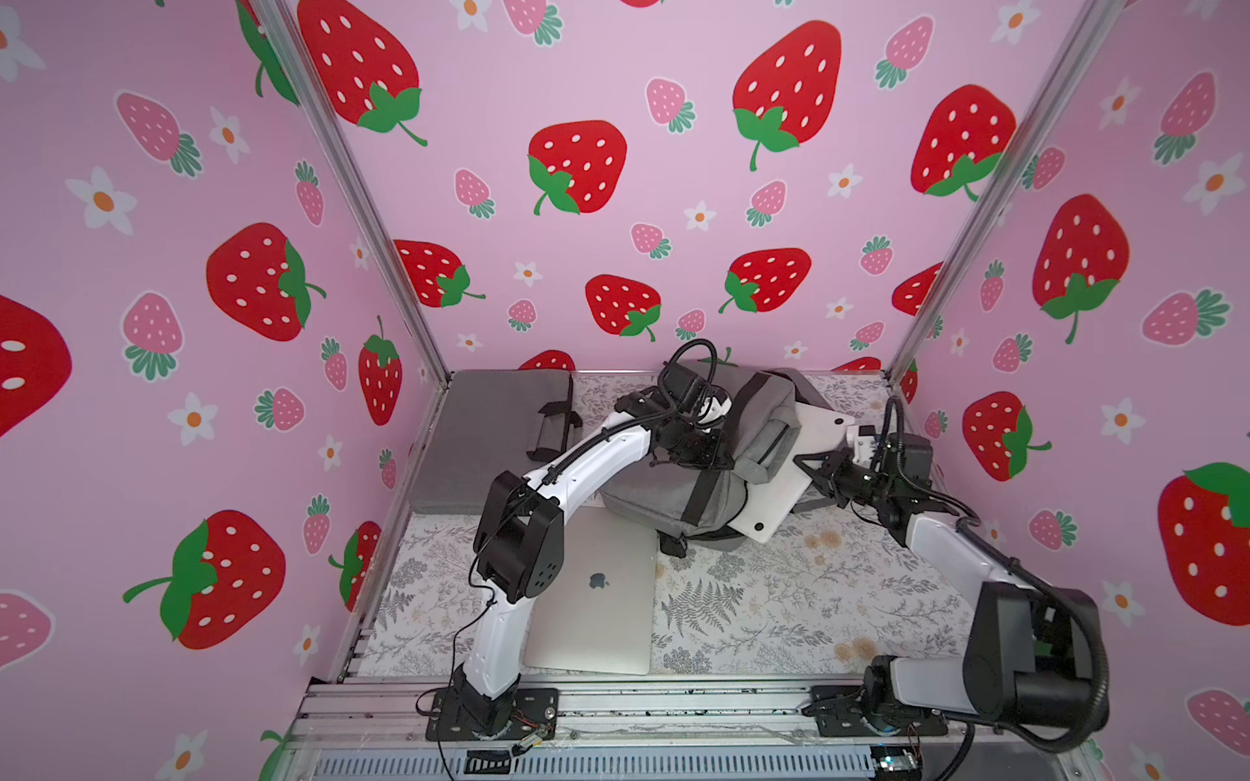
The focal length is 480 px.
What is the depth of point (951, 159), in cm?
87.6
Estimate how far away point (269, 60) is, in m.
0.71
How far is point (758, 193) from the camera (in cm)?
92.1
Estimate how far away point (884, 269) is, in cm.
104.7
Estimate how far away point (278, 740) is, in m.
0.72
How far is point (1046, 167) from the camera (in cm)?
81.0
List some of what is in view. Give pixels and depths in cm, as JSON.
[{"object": "grey zippered laptop sleeve", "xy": [482, 420], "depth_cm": 108.8}]
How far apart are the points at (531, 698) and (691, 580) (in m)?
0.34
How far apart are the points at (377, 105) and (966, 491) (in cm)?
131.8
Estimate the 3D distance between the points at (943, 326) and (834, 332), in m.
0.23
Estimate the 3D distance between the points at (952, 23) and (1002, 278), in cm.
43.7
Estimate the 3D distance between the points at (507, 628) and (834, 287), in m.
0.97
